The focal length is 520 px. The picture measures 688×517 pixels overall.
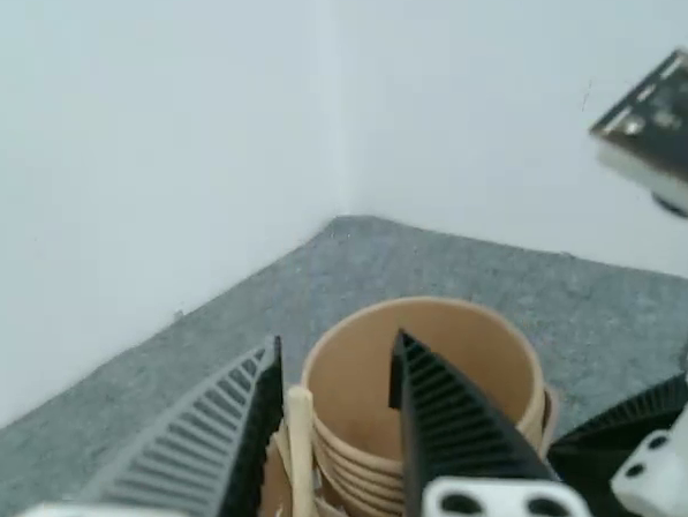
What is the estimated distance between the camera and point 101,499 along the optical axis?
0.253ft

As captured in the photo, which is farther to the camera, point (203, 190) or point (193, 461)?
point (203, 190)

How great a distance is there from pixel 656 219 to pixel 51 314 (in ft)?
1.994

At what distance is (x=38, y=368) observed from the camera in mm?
480

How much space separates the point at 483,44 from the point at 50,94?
434mm

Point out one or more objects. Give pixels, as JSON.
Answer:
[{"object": "upright stick", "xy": [299, 446]}]

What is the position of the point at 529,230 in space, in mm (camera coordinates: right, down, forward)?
(225, -34, 645)

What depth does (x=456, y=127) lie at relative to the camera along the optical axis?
2.088ft

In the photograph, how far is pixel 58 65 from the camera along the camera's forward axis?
419mm

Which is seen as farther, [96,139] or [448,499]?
[96,139]

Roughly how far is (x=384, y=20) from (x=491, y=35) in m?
0.131

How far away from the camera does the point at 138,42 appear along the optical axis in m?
0.469

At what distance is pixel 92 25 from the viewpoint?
0.434 m

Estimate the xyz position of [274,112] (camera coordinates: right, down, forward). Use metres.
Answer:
(-0.082, -0.174, 0.620)

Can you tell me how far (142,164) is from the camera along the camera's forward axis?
0.503 meters

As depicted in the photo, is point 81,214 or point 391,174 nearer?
point 81,214

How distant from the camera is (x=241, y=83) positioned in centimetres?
57.1

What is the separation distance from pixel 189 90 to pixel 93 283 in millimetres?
212
